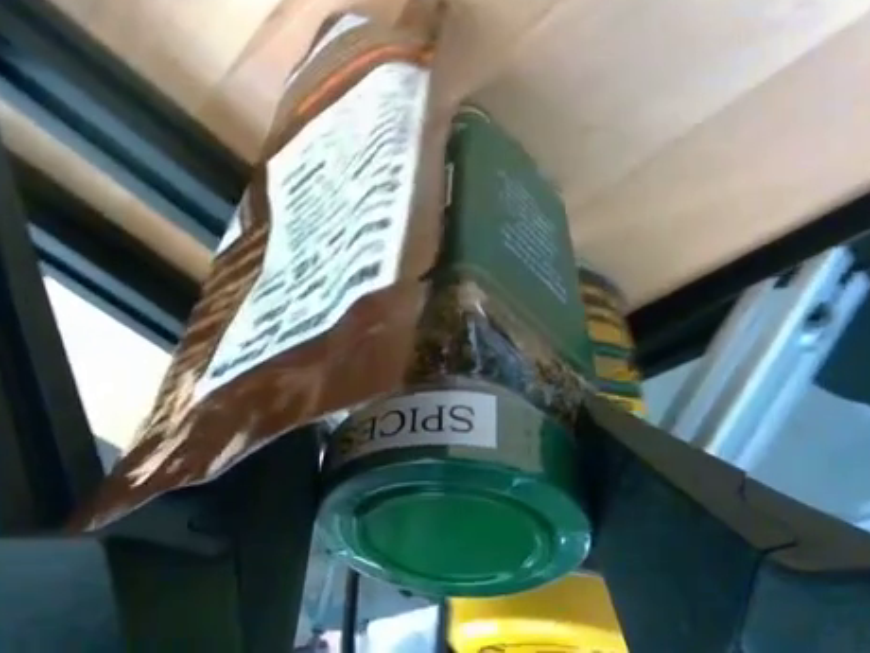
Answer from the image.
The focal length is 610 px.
Say someone nudges the brown packet near (303, 322) straight away from the middle of the picture. Would it slide right or left?
A) right B) left
B)
If you scanned the image starting at its right edge, which would you reach last, the green-lidded jar near (451, 511) or the brown packet near (303, 322)?
A) the green-lidded jar B) the brown packet
B)
If you slide a card upward over the picture from the bottom, which of the green-lidded jar near (451, 511) or the brown packet near (303, 322) disappears sooner?
A) the brown packet B) the green-lidded jar
B)
